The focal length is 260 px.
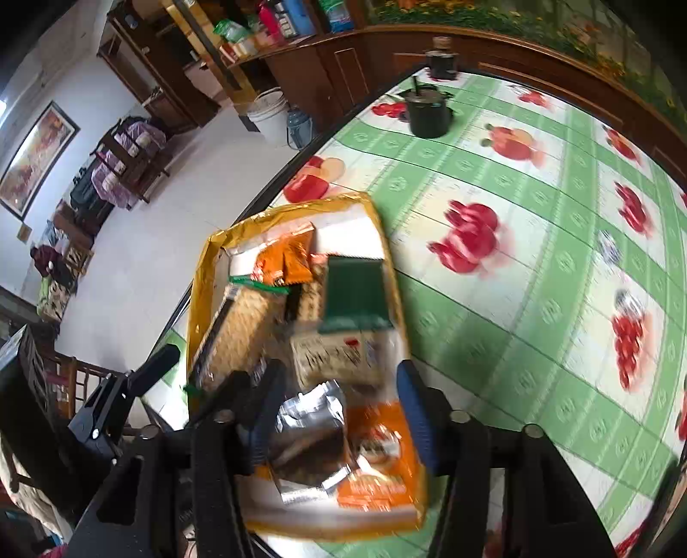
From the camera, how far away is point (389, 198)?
0.275 m

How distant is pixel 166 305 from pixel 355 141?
1.672m

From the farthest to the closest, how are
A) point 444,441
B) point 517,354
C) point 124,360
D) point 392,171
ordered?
point 124,360, point 392,171, point 517,354, point 444,441

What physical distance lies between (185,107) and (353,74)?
281.5cm

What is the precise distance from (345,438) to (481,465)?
0.117 meters

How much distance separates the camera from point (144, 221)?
6.898 feet

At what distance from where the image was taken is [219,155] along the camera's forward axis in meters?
2.026

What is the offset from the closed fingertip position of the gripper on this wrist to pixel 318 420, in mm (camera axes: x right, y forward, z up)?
(-14, 24, -42)

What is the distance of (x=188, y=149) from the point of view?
244.6cm

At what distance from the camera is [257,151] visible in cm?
180.5

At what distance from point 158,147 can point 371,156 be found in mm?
3426

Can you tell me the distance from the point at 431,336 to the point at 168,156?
149.86 inches

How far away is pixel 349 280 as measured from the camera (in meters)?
0.217

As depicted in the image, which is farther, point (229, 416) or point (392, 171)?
point (392, 171)

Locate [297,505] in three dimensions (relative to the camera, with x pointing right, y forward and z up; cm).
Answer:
(-3.7, 17.7, -18.6)

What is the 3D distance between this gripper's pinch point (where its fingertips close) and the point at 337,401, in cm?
3.9

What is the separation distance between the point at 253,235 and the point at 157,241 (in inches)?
85.31

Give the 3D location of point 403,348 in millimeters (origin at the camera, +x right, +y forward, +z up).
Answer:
(45, 179, -37)

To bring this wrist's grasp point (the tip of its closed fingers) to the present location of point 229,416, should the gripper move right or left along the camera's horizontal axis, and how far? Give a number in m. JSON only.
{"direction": "left", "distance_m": 0.037}

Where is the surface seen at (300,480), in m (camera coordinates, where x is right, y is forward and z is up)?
(-0.028, 0.154, -0.132)

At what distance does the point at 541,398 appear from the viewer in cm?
15.7

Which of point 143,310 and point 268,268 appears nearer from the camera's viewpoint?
point 268,268

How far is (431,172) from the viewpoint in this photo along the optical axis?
0.273 m

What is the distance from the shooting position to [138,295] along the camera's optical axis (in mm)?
1664

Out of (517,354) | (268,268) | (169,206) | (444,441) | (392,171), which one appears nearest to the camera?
(444,441)

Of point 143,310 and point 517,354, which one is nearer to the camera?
point 517,354

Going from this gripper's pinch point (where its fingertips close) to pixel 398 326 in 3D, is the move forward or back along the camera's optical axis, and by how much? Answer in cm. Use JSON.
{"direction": "forward", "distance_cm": 5.2}
